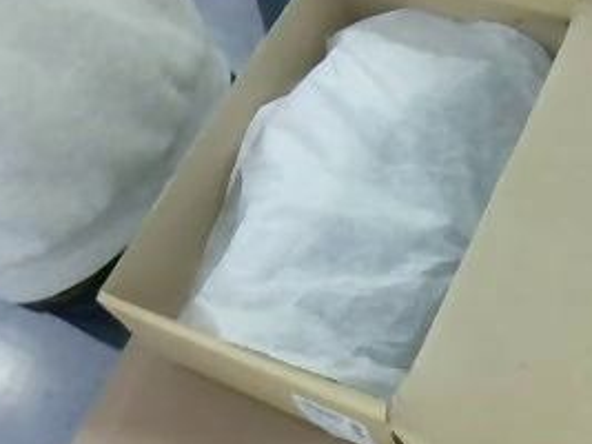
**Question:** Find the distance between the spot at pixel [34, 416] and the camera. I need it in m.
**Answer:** 1.791

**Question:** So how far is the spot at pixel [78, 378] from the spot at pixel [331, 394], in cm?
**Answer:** 149.1

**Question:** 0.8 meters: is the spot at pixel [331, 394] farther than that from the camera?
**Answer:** nope

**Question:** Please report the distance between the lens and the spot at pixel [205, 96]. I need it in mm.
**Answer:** 779

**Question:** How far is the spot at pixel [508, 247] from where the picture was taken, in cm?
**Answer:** 45.5

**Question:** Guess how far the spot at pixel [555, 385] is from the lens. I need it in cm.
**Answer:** 43.9

